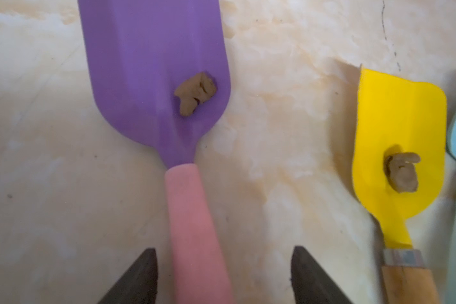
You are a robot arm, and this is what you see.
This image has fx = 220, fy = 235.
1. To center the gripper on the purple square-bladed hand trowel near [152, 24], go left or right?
Left.
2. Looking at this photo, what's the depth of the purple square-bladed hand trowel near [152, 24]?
12.0 cm.
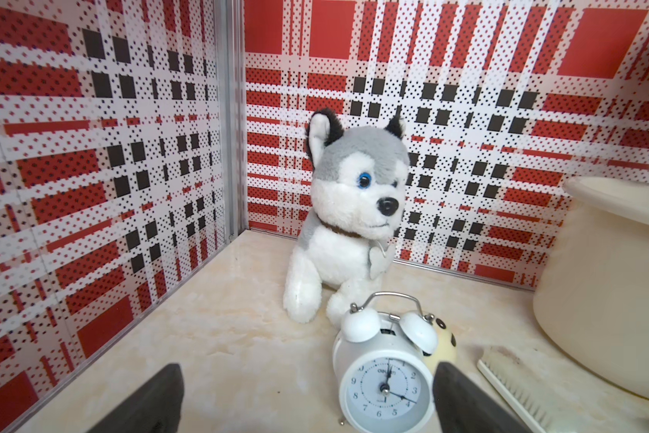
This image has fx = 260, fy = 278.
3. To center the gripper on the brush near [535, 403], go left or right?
Right.
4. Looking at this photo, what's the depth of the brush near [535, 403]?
25.8 cm.
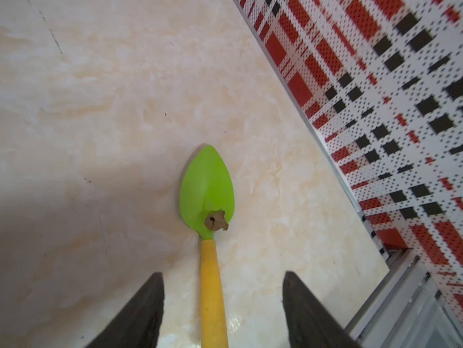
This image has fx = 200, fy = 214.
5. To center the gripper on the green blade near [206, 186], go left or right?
Left.
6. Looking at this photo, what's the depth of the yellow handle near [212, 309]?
18.4 cm.
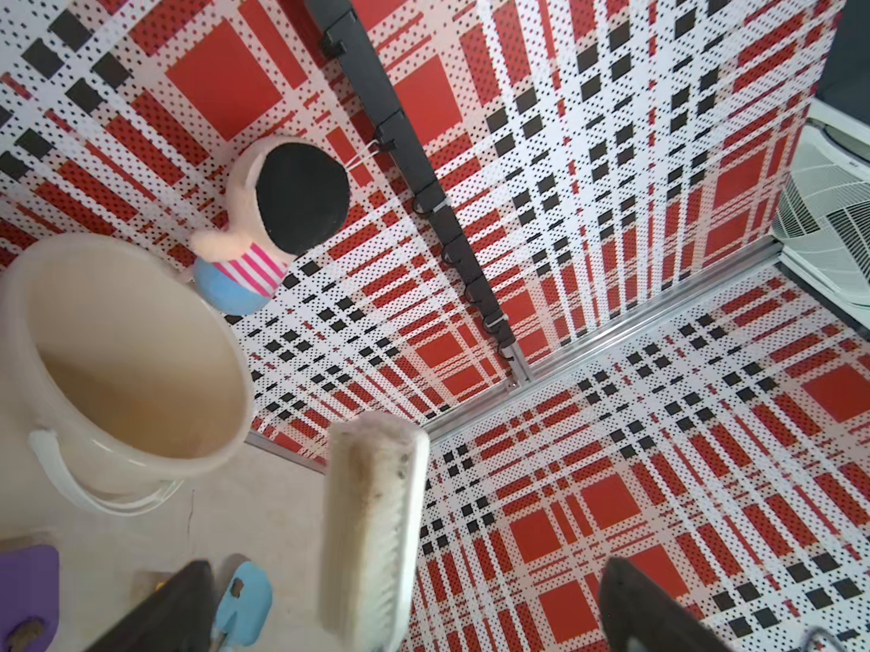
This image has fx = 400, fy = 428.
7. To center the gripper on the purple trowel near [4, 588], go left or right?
Left.
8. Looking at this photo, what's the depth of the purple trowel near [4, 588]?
32.0 cm.
